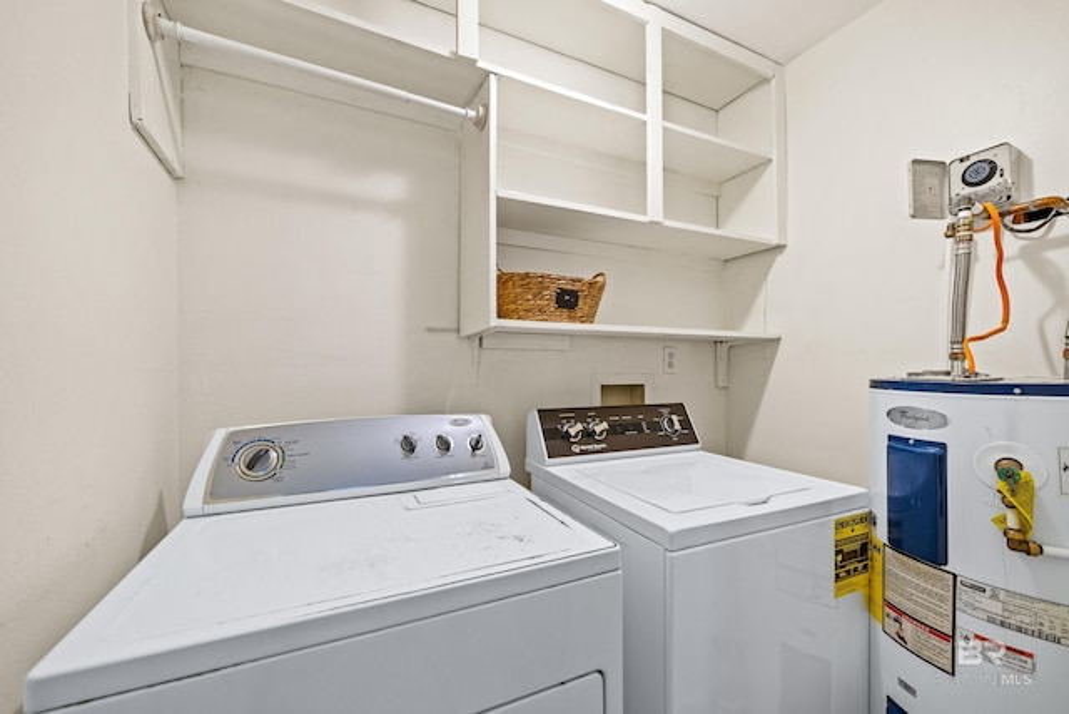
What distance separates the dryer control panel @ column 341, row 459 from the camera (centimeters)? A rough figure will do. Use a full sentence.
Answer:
The dryer control panel @ column 341, row 459 appears at a camera distance of 113 cm.
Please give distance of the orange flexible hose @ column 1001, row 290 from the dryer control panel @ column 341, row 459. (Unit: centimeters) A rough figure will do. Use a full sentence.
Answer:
The orange flexible hose @ column 1001, row 290 and the dryer control panel @ column 341, row 459 sit about 154 cm from each other.
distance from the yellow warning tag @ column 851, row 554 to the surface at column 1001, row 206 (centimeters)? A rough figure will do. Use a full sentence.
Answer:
Measured in 3D, the distance from the yellow warning tag @ column 851, row 554 to the surface at column 1001, row 206 is 88 cm.
